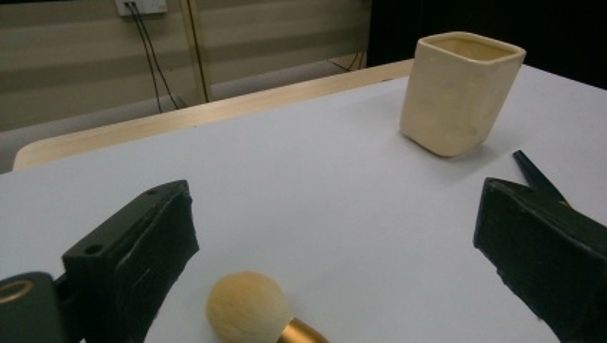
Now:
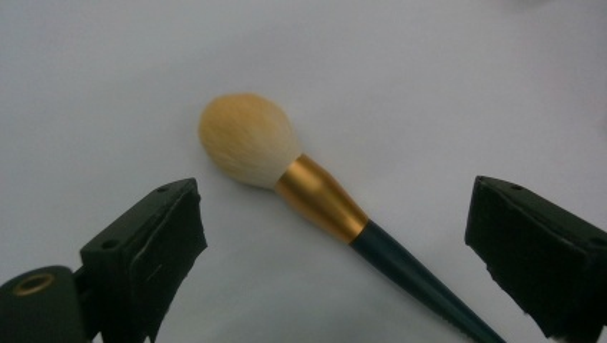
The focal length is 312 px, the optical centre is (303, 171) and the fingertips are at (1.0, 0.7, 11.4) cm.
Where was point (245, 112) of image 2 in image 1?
[245, 285]
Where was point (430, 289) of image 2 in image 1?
out of view
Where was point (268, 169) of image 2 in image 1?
[266, 334]
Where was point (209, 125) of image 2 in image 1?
[215, 300]
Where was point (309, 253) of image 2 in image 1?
out of view
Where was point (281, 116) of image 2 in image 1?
[274, 286]
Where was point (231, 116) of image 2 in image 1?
[233, 290]
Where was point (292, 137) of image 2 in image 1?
[285, 304]
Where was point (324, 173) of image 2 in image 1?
[315, 334]
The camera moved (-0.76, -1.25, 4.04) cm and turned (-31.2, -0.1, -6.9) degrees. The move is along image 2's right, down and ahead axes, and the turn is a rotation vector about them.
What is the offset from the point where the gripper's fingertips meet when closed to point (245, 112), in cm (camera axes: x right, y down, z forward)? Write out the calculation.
Same point in image 1: (245, 285)
Lens distortion: small
Corrected for the turn = (245, 285) rotated by (31.2, 0.1, 6.9) degrees = (245, 103)
Parallax in y = 103 - 112 = -9 px, too small to triangulate
Depth by eye: about 14.5 cm
Right of the camera = (x - centre x) * depth / focal length = (245 - 303) * 14.5 / 312 = -2.7 cm
Down from the camera = (y - centre y) * depth / focal length = (112 - 171) * 14.5 / 312 = -2.7 cm
Offset = (right, down, depth) - fingertips = (-2.7, -2.7, 14.5) - (1.0, 0.7, 11.4) = (-3.7, -3.4, 3.1) cm
If I closed now, would that point be between the fingertips? no
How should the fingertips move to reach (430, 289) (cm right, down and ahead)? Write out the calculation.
Same point in image 1: out of view, so can't triangulate
Depth by eye: about 14.7 cm
Right of the camera = (x - centre x) * depth / focal length = (430 - 303) * 14.7 / 312 = 6.0 cm
Down from the camera = (y - centre y) * depth / focal length = (289 - 171) * 14.7 / 312 = 5.6 cm
Offset = (right, down, depth) - fingertips = (6.0, 5.6, 14.7) - (1.0, 0.7, 11.4) = (5.0, 4.9, 3.3) cm
If I closed now, would that point be between the fingertips? no
